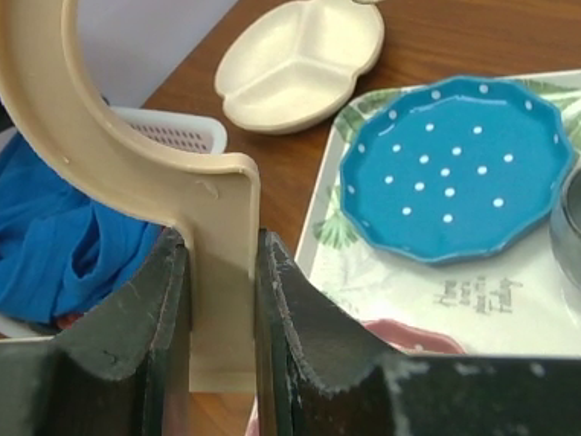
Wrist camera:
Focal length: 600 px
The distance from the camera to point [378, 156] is 58.7 centimeters.
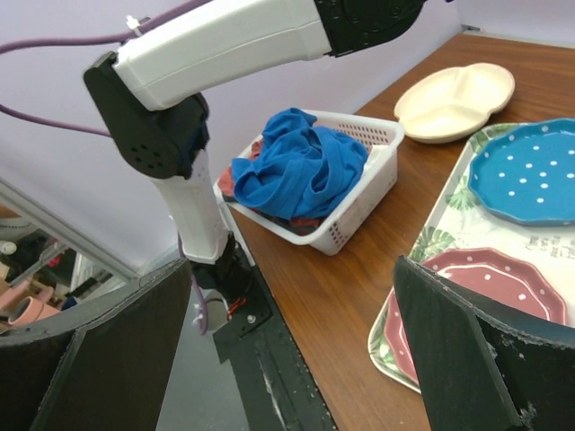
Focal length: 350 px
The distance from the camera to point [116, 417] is 8.7 centimeters.
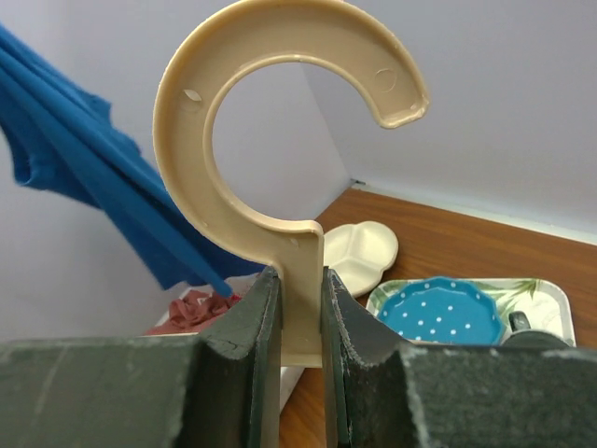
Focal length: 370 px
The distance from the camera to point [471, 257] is 67.1 centimeters.
